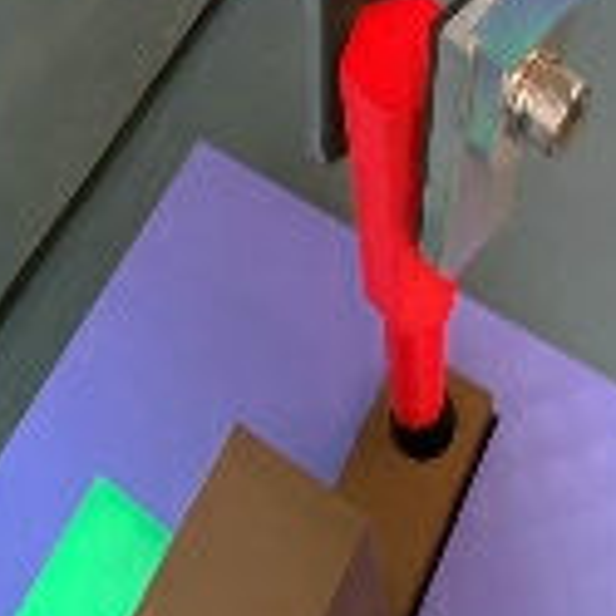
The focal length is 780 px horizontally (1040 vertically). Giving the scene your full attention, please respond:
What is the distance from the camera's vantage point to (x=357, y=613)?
15.2cm

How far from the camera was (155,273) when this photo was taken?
26.6cm

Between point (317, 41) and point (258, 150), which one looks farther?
point (258, 150)

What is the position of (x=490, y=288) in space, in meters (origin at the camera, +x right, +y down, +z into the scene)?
(0.073, -0.006, 0.307)

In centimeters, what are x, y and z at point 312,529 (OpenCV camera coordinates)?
(0.1, 3.0, 13.9)

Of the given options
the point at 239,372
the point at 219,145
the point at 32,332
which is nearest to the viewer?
the point at 239,372

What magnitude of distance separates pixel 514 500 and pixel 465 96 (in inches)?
5.04

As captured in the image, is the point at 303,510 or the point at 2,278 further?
the point at 2,278

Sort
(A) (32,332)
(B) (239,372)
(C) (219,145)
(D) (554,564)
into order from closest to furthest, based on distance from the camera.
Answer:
(D) (554,564)
(B) (239,372)
(A) (32,332)
(C) (219,145)

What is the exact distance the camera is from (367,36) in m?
0.134

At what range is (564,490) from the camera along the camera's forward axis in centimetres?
21.5

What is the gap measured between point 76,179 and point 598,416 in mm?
239

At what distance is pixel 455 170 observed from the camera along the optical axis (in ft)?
0.396

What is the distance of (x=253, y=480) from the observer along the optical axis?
0.144 meters

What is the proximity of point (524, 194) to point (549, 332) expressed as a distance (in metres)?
0.051

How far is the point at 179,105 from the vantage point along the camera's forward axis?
37.2 cm

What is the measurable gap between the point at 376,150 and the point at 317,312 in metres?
0.117

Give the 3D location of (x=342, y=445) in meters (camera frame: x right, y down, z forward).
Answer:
(0.011, 0.031, 0.231)

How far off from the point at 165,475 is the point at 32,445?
4.5cm

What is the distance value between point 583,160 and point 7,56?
0.815ft

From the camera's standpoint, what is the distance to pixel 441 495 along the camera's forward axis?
21.0 cm

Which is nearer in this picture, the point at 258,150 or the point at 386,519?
the point at 386,519

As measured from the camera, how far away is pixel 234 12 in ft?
1.284
